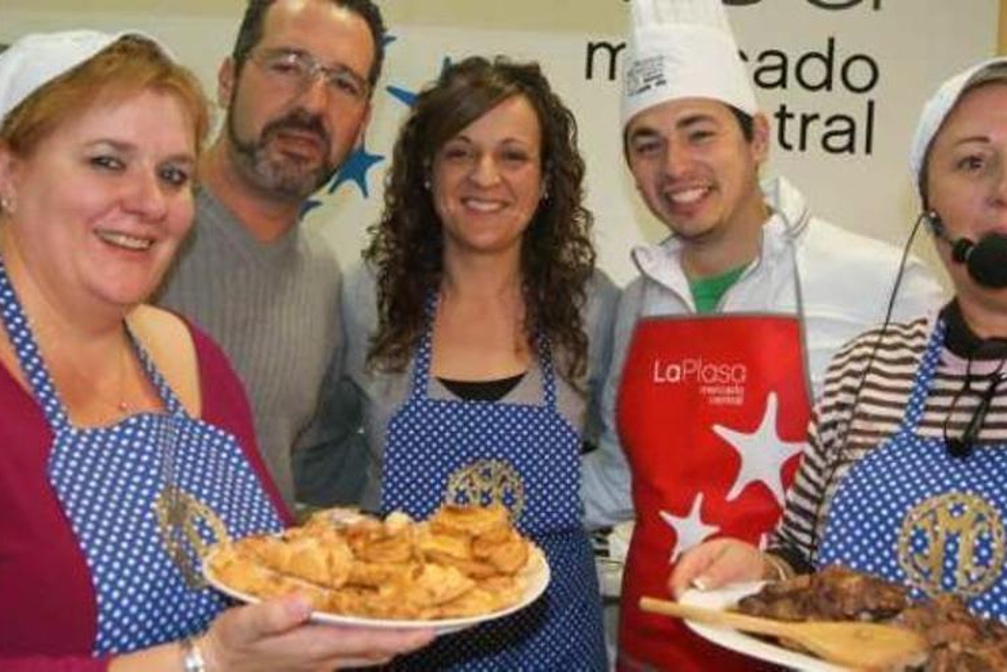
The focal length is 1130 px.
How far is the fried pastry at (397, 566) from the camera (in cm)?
122.9
